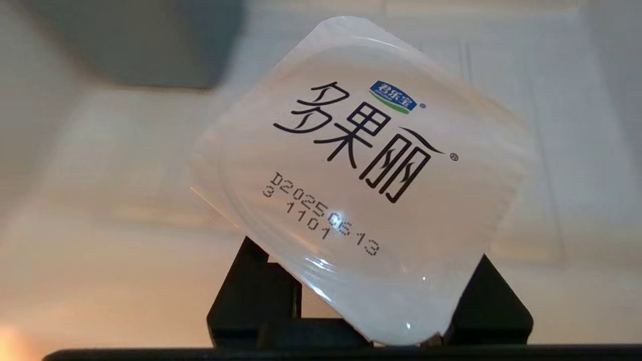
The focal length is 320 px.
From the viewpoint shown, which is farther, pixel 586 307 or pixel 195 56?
pixel 195 56

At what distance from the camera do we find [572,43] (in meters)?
0.201

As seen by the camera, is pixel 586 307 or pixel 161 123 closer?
pixel 586 307

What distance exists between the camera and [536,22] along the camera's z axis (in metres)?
0.212

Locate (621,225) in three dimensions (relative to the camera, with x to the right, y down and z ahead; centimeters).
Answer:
(13.9, 2.1, 15.2)

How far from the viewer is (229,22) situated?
21.4cm

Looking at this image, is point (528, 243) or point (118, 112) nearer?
point (528, 243)

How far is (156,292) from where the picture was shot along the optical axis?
148mm

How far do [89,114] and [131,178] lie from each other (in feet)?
0.206

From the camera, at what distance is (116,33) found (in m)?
0.179

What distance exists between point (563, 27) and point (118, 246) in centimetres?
28.7

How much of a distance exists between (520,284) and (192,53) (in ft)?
0.672

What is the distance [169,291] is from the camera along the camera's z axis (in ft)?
0.485

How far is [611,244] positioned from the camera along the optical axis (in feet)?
0.488

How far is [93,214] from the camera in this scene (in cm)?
17.4

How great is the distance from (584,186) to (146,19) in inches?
9.28

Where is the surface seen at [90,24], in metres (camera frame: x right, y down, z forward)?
(-0.125, -0.084, 0.176)

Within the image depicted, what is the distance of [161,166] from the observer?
0.625 ft

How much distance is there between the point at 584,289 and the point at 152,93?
262mm

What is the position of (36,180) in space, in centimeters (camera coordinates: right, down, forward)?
(-16.7, -0.1, 19.2)

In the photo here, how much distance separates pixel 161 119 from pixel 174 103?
0.014 meters
